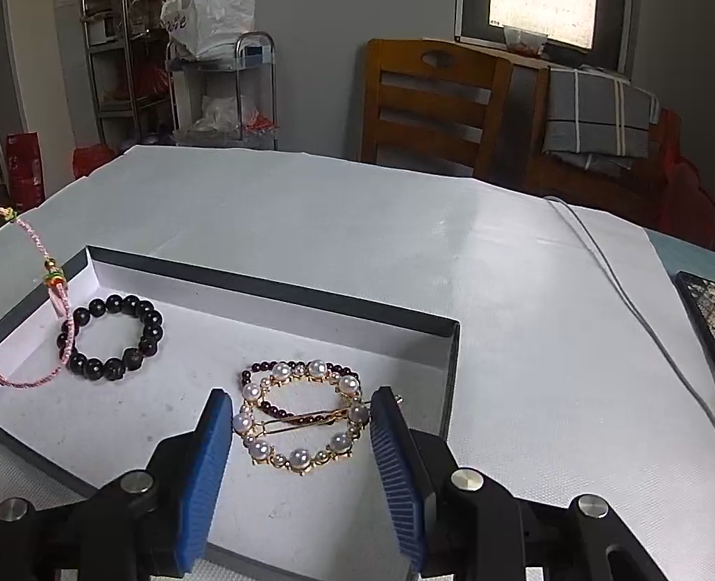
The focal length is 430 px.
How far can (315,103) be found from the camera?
1.255m

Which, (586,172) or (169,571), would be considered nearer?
(169,571)

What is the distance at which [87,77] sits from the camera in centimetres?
193.0

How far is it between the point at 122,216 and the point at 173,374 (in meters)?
0.269

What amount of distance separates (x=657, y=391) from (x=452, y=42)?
112.4 cm

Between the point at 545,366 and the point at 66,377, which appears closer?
the point at 66,377

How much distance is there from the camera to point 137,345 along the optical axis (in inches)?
10.68

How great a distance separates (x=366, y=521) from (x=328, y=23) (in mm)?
1277

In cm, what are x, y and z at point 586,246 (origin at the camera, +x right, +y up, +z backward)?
(26.3, 5.1, -43.8)

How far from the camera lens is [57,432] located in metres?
0.203

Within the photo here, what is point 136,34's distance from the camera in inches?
72.44

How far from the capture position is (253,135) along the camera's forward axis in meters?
1.164

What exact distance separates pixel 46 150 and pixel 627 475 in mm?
2631

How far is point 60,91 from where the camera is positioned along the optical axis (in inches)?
70.31

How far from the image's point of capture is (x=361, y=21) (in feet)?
3.520

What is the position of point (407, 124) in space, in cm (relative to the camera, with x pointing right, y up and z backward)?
(15.9, 48.9, -119.8)

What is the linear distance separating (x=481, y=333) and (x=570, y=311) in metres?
0.099

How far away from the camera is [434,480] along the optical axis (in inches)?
3.07

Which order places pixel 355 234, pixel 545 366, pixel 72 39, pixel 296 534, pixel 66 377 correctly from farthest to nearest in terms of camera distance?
1. pixel 72 39
2. pixel 355 234
3. pixel 545 366
4. pixel 66 377
5. pixel 296 534

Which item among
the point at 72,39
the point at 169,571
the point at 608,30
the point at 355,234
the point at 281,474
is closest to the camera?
the point at 169,571

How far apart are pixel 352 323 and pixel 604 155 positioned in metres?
0.999

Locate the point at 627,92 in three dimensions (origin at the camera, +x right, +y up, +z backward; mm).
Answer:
(710, 498, -850)

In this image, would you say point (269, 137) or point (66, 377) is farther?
point (269, 137)
